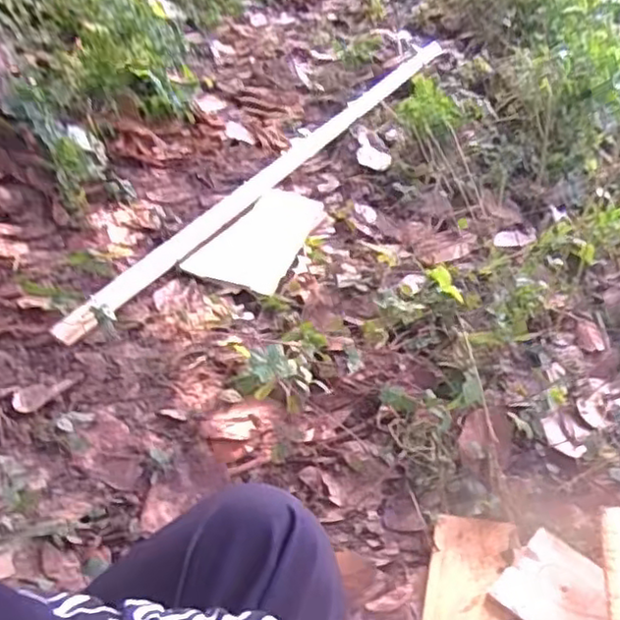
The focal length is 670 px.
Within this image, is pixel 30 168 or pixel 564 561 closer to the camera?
pixel 564 561

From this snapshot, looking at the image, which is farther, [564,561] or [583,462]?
[583,462]

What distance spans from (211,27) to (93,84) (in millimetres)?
605

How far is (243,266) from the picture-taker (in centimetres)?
124.1

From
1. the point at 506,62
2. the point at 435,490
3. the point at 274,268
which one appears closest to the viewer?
the point at 435,490

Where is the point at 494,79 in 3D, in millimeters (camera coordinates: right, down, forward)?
(476, -560, 1760)

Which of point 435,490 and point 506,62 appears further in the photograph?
point 506,62

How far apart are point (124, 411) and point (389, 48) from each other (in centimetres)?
143.6

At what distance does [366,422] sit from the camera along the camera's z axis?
3.141 feet

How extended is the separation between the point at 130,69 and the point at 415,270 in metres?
0.743

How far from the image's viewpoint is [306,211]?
54.35 inches

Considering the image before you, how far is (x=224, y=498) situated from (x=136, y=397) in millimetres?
538

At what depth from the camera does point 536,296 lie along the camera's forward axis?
1.044m

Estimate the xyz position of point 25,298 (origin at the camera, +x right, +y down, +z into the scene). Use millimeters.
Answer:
(-427, -4, 1128)

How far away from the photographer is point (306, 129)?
1649mm

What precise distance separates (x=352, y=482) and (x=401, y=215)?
66.7 cm

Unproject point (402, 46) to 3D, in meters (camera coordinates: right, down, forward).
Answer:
(0.273, -0.698, 1.987)

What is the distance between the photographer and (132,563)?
491 mm

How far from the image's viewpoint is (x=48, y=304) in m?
1.121

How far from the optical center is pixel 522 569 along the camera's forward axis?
74.2 centimetres

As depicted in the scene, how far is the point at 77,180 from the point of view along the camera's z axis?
1335 mm

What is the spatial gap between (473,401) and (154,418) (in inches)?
17.89

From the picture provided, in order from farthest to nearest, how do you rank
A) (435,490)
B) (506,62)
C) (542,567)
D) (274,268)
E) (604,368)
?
(506,62)
(274,268)
(604,368)
(435,490)
(542,567)
